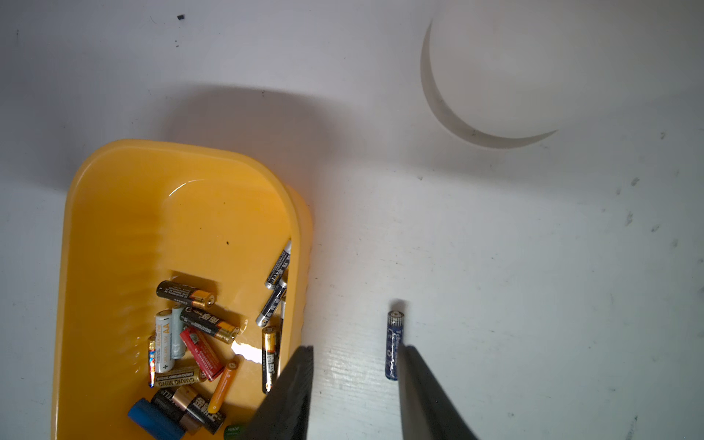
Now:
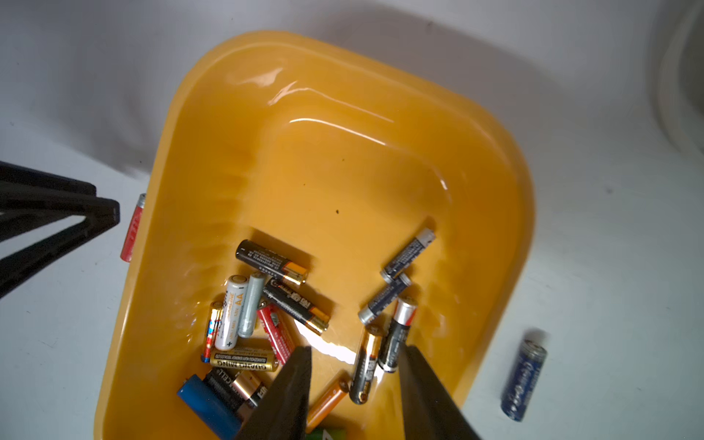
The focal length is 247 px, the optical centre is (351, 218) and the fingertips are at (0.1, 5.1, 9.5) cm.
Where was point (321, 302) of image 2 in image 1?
[230, 316]
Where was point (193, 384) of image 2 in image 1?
[141, 406]
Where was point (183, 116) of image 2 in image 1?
[76, 209]
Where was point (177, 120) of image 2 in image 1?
[72, 213]
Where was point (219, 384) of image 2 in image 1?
[163, 402]
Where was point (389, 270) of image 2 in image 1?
[269, 279]
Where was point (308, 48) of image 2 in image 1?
[150, 147]
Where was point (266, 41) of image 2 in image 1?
[117, 147]
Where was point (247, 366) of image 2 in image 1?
[180, 382]
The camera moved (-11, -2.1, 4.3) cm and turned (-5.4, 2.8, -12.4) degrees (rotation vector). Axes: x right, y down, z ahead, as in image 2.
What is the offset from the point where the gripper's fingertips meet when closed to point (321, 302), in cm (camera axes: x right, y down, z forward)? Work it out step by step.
Match in image 1: (230, 316)
Lens distortion: small
Without the rotation = (230, 316) rotated by (5.4, -2.8, 12.4) degrees = (202, 263)
Shift in x = 202 − 321 = -119 px
Pixels from centre = 202 − 351 = -149 px
Depth = (focal length × move right − pixels from centre × move ahead) ÷ shift = (247 × (-11) − (-149) × 4.3) ÷ (-119) = (-2717 − (-640.7)) ÷ (-119) = -2076.3 ÷ (-119) = 17.4 cm
Right of the camera ≈ -2.1 cm
Down from the camera ≈ 5.5 cm
From the fingertips = (right, down, depth) − fingertips = (-2.1, 5.5, 17.4) − (0.1, 5.1, 9.5) = (-2.2, 0.4, 7.9) cm
If I closed now, would that point be between the fingertips? no
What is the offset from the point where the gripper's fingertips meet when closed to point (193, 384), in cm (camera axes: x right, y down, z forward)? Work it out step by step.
Match in image 1: (141, 406)
Lens distortion: small
Without the rotation = (141, 406) rotated by (5.4, -2.8, 12.4) degrees = (99, 331)
Shift in x = 99 − 193 = -94 px
Pixels from centre = 99 − 351 = -252 px
Depth = (focal length × move right − pixels from centre × move ahead) ÷ shift = (247 × (-11) − (-252) × 4.3) ÷ (-94) = (-2717 − (-1083.6)) ÷ (-94) = -1633.4 ÷ (-94) = 17.4 cm
Right of the camera ≈ -11.1 cm
Down from the camera ≈ 11.0 cm
From the fingertips = (right, down, depth) − fingertips = (-11.1, 11.0, 17.4) − (0.1, 5.1, 9.5) = (-11.2, 5.9, 7.9) cm
If I closed now, would that point be between the fingertips? no
